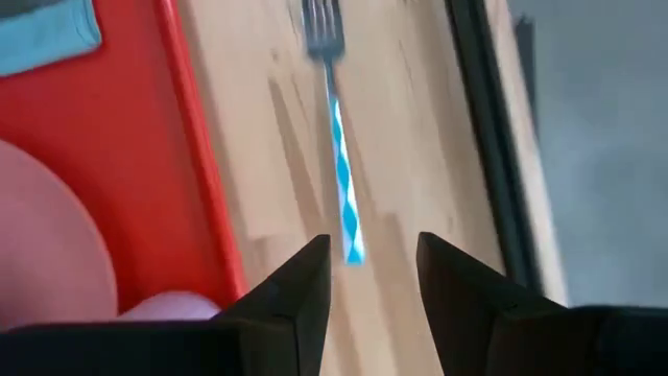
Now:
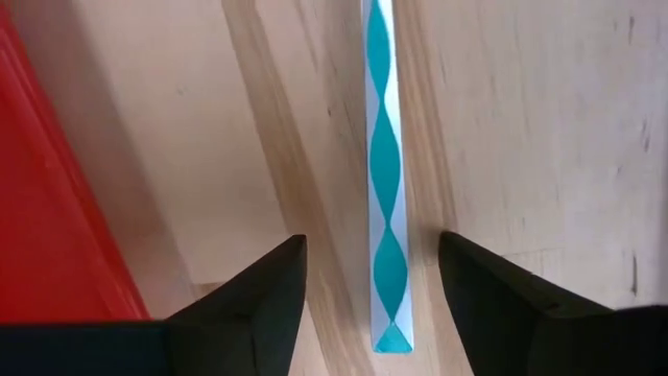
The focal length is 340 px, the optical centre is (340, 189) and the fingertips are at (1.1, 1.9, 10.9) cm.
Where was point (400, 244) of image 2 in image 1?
[353, 209]
